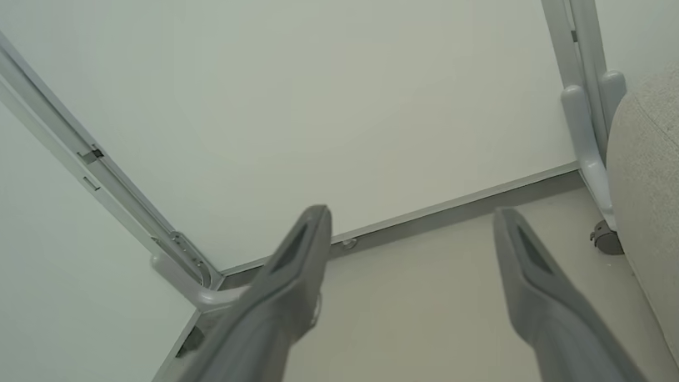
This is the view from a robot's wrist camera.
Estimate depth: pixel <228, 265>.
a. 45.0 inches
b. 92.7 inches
a
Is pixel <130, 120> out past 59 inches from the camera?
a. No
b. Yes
a
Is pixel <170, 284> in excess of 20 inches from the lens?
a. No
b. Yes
b
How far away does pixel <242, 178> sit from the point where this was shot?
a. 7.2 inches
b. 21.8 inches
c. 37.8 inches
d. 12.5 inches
c
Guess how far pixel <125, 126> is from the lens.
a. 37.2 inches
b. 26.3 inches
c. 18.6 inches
a
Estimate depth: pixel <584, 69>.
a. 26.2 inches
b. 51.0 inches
a
